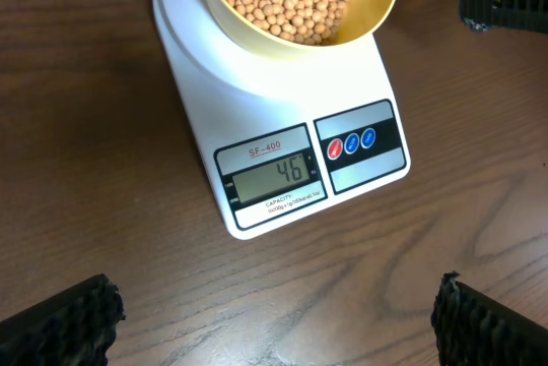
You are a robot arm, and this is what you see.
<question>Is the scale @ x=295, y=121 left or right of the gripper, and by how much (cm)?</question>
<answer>1.1 centimetres right</answer>
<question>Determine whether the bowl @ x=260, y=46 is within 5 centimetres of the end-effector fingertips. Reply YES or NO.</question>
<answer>NO</answer>
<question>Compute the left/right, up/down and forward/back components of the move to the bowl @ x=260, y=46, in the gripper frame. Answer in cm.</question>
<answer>1.0 centimetres left; 6.0 centimetres up; 12.0 centimetres forward</answer>
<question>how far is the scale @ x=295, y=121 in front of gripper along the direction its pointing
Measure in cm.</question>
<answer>About 15.0 centimetres</answer>
